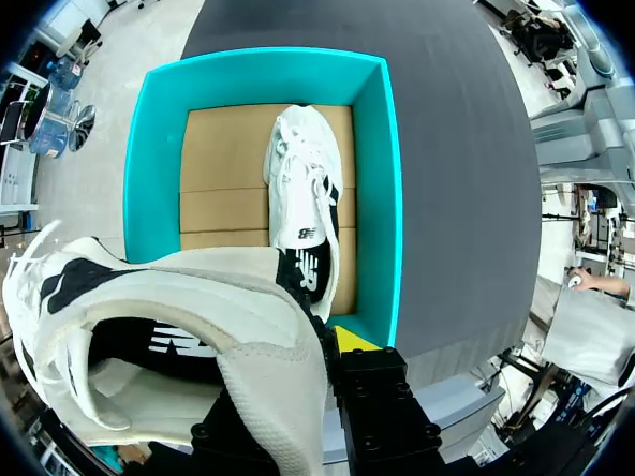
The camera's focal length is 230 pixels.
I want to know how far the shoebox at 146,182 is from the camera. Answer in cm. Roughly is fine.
21 cm.
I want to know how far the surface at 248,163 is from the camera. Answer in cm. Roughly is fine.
32 cm.
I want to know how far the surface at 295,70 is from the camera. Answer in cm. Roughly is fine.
23 cm.
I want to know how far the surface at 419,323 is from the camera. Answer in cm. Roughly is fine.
40 cm.
